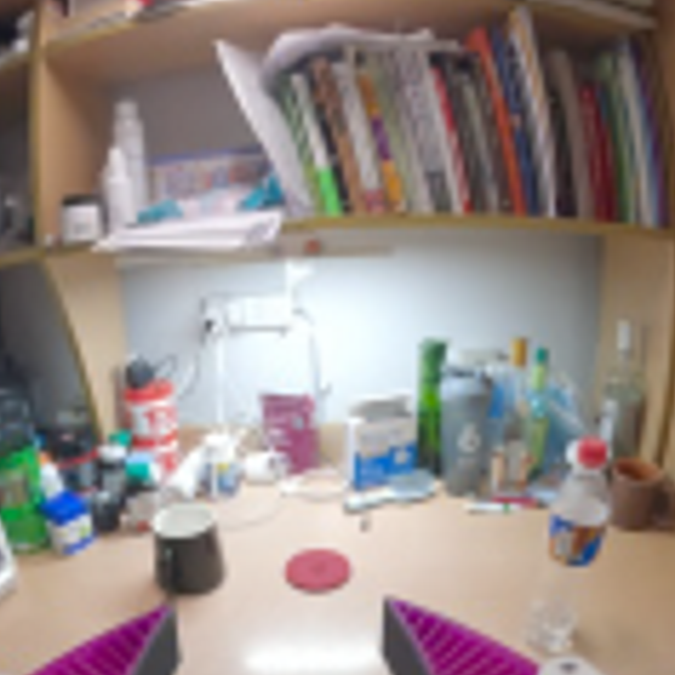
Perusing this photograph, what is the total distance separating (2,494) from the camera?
0.61 m

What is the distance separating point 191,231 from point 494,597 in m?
0.62

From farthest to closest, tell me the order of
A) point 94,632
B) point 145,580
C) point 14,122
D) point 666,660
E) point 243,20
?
point 14,122
point 243,20
point 145,580
point 94,632
point 666,660

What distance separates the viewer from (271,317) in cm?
109.1

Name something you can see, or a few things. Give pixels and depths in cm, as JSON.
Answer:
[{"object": "wooden desk", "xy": [323, 649], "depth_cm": 49.2}, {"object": "bookshelf", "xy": [437, 122], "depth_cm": 68.1}, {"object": "dark cap", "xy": [191, 552], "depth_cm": 57.9}]

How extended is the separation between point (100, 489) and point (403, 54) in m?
0.91

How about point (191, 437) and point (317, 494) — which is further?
point (191, 437)

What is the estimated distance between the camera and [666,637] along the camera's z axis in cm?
43.5

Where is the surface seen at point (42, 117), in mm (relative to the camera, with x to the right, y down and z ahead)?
(-476, -399, 679)

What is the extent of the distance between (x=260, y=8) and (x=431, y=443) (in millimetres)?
817

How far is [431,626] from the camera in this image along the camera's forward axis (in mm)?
121

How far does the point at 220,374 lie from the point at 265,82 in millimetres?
654

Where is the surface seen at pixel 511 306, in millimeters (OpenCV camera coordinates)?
(391, -80, 1075)

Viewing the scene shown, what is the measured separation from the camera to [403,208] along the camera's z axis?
70.6cm

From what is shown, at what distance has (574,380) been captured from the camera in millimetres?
1099

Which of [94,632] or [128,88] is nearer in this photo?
[94,632]

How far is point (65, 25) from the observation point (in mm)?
651

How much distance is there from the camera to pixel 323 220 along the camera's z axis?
0.68 m
